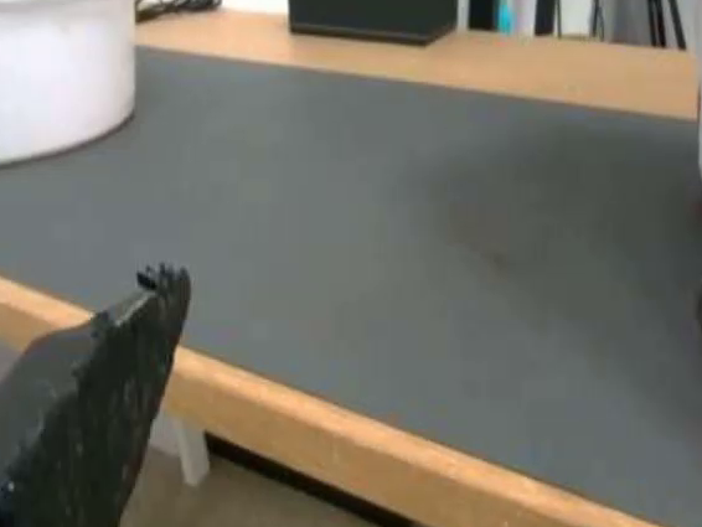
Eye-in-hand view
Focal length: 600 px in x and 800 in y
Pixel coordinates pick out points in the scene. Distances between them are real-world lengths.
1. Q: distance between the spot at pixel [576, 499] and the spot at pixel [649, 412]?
~5.3 cm
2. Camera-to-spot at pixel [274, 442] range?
Roughly 27.2 cm.
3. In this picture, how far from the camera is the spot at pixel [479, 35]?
The depth is 80.1 cm.
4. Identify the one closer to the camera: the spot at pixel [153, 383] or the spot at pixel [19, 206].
The nearer one is the spot at pixel [153, 383].
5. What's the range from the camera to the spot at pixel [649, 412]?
Approximately 24.4 cm.
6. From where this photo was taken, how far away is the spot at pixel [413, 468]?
About 24.0 cm.
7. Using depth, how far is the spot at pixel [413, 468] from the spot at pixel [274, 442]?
Approximately 6.7 cm.
